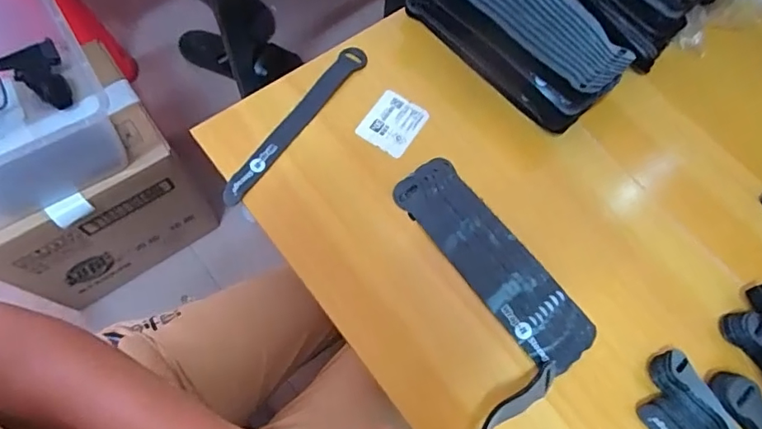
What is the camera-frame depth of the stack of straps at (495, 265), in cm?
42.1
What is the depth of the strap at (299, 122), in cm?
45.6
